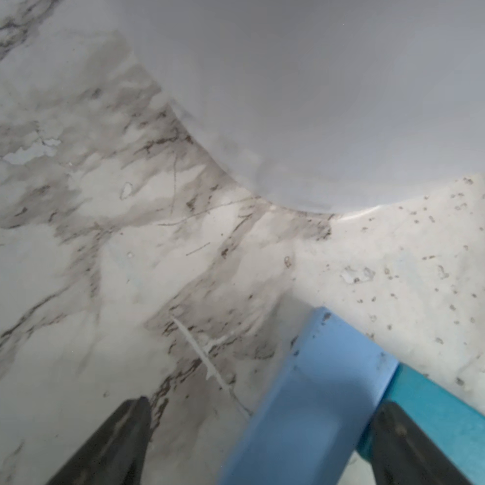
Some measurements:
The gap from the gripper tips to the light-blue block at column 282, row 471 is around 1.9 cm.
